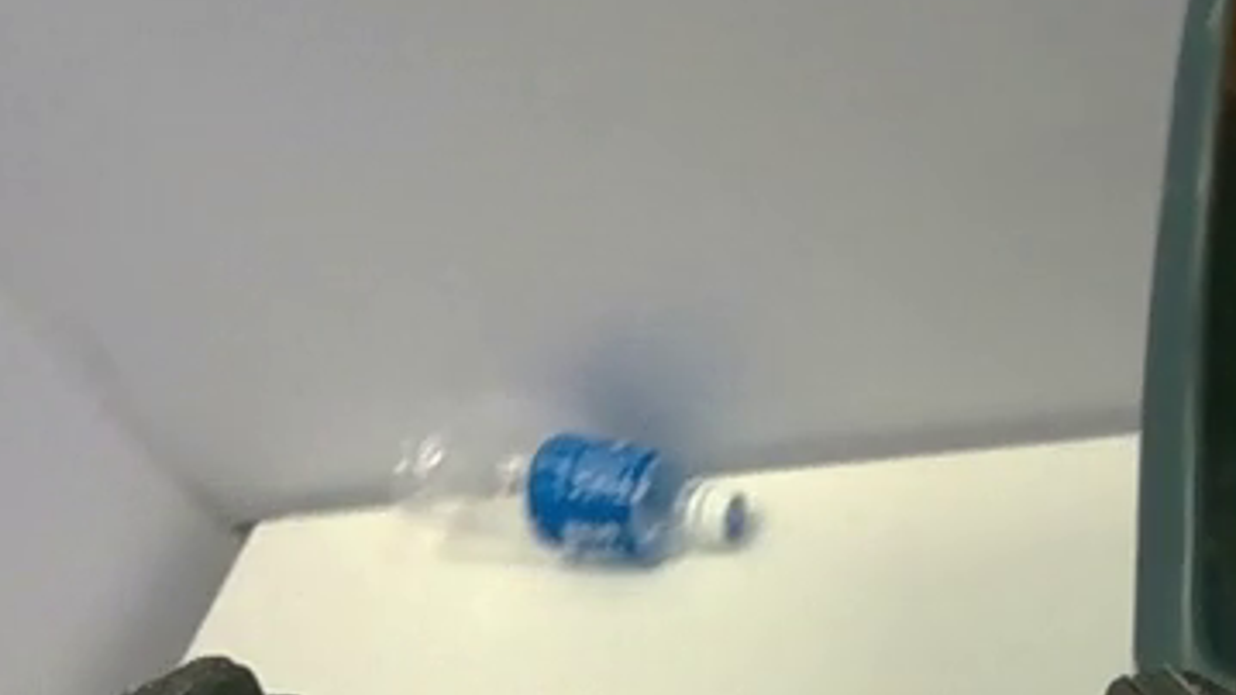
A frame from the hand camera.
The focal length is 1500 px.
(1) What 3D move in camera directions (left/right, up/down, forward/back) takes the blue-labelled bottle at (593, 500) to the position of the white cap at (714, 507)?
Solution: right 2.5 inches / down 0.1 inches / forward 0.8 inches
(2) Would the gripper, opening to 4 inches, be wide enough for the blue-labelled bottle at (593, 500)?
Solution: yes
